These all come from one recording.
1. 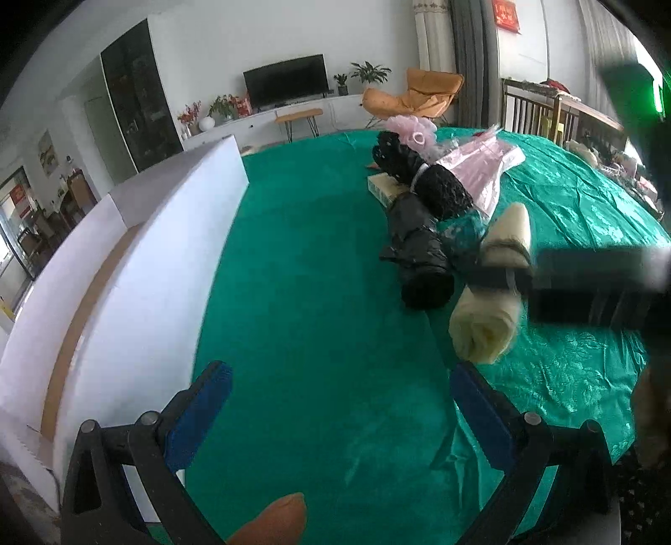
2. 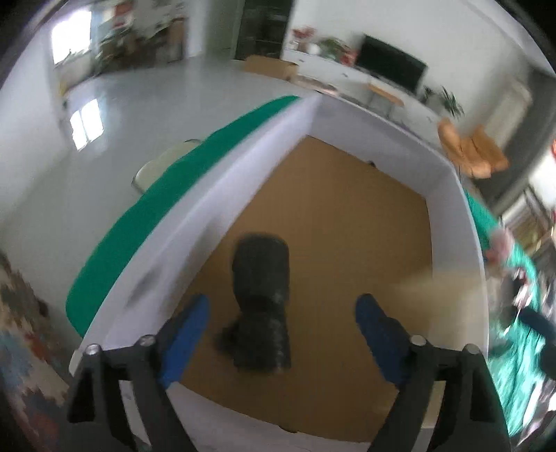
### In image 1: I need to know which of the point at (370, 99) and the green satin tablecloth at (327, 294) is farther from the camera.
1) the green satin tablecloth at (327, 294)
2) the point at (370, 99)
2

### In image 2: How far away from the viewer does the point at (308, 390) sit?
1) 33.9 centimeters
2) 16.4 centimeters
2

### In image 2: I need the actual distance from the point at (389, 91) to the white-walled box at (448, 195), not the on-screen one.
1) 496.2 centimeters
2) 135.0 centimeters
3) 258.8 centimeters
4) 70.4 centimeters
3

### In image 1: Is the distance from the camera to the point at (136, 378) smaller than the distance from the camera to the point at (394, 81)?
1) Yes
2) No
1

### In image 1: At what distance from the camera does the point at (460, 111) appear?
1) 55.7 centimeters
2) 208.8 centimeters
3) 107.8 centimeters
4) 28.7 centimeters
2

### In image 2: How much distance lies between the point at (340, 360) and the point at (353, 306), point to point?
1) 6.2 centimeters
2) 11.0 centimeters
1

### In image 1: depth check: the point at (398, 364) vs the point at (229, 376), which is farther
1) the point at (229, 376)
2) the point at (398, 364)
2

